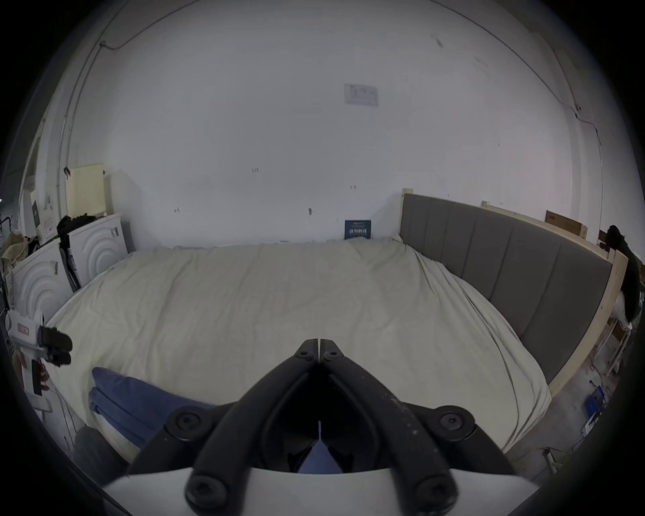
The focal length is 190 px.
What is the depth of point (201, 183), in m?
1.034
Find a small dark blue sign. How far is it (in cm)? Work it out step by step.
Location: (354, 228)
Opposite edges: (344, 229), (370, 229)
Apparent size = 370 - 344 = 26 px
True size: about 17.4 cm
Depth = focal length * true size / apparent size = 190 * 17.4 / 26 = 127.2 cm
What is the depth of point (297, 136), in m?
0.985
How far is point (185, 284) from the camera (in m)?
0.619
